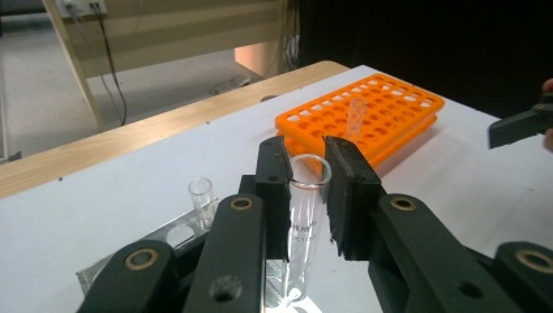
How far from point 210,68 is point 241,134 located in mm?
1970

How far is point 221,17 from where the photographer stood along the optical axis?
154.0 cm

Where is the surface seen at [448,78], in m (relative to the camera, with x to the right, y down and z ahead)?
(0.639, -0.290, 1.047)

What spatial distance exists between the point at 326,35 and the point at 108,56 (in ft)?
3.47

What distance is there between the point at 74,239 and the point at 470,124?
561mm

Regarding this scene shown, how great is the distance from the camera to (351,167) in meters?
0.09

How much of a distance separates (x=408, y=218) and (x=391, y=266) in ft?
0.05

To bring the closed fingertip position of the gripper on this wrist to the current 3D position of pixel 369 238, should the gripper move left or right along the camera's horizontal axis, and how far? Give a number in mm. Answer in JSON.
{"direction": "right", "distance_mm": 18}

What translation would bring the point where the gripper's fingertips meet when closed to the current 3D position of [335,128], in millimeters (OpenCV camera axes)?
(65, -37, 243)

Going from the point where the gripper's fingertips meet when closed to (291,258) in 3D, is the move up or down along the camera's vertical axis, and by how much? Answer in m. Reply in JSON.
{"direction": "down", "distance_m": 0.033}

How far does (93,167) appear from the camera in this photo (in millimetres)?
350

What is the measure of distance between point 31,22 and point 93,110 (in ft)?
9.00

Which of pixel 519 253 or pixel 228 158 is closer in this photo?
pixel 519 253

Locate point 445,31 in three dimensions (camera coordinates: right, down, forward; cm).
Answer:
(60.6, -44.7, 100.6)

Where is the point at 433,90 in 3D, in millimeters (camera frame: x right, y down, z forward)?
(618, -260, 1107)

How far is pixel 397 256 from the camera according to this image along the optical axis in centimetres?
6.3

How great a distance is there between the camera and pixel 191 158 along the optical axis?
372 mm

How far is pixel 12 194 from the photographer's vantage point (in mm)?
334

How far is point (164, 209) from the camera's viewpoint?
304 millimetres

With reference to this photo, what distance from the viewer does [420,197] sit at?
0.33 metres

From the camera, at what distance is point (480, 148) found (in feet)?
1.35

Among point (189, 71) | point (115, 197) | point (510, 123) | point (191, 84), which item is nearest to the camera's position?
point (510, 123)

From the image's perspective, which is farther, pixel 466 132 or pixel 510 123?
pixel 466 132

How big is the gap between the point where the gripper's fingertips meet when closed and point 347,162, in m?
0.03

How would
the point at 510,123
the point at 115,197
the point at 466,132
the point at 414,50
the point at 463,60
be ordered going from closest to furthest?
1. the point at 510,123
2. the point at 115,197
3. the point at 466,132
4. the point at 463,60
5. the point at 414,50

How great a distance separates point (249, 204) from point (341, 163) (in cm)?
3.2

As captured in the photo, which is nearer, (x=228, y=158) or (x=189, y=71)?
(x=228, y=158)
